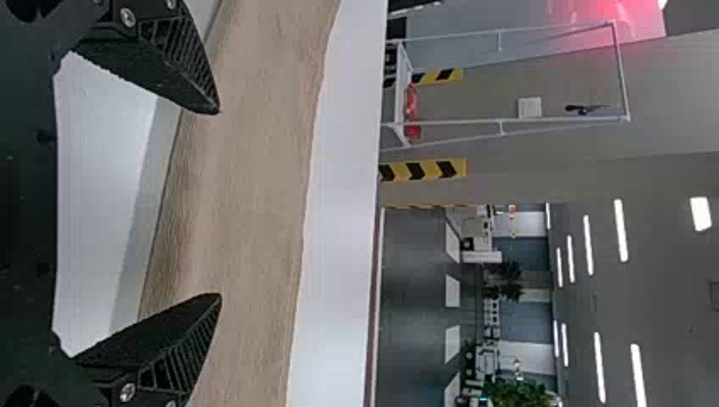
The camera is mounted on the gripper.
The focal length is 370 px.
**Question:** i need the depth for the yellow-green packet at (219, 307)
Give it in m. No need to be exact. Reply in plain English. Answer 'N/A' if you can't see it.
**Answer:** N/A

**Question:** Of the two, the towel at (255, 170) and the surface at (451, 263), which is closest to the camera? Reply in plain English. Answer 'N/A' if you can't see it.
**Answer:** The towel at (255, 170) is the nearer one.

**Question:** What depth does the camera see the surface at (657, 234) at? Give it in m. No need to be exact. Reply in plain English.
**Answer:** Looks like 4.3 metres.

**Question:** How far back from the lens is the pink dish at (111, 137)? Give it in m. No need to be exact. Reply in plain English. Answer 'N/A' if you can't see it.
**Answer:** N/A

